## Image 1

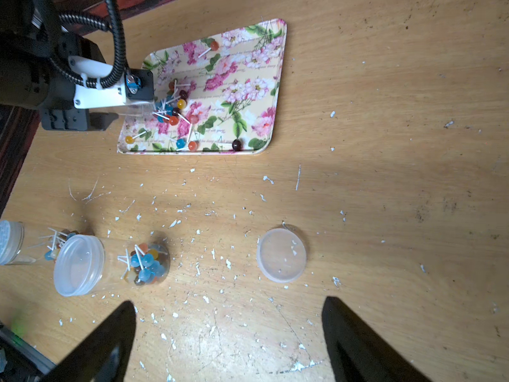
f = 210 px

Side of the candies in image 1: left.
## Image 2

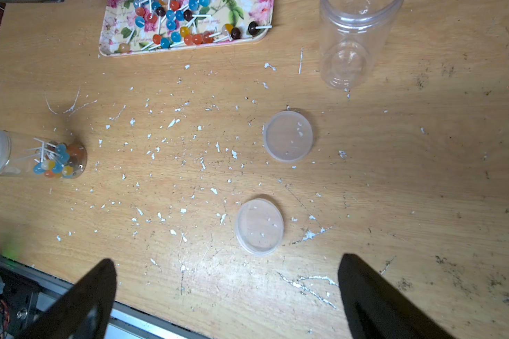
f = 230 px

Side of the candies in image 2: left.
